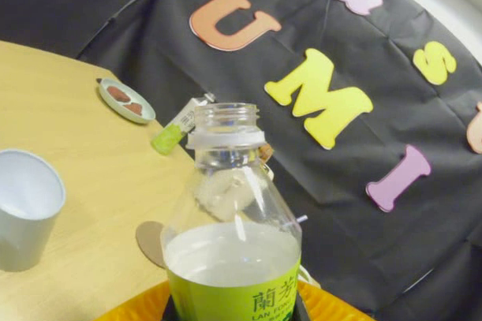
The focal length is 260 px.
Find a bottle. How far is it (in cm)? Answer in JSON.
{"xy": [229, 231], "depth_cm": 9.6}
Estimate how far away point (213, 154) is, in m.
0.104
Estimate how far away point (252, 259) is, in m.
0.092
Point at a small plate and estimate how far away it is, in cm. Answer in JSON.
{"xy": [146, 117], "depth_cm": 74.3}
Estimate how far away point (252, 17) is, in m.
0.785
